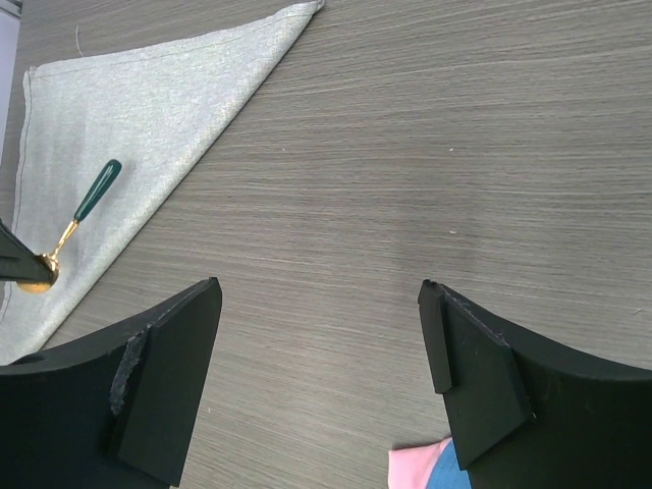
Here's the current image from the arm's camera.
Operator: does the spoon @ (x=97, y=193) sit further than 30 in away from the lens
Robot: Nope.
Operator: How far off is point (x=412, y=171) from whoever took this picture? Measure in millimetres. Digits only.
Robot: 321
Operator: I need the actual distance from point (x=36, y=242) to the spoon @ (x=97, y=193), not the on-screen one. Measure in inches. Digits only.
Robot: 6.9
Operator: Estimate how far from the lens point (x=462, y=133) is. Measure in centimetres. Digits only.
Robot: 30.6
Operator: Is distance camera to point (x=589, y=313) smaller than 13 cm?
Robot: Nope.
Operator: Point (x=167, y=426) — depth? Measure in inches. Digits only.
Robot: 4.1
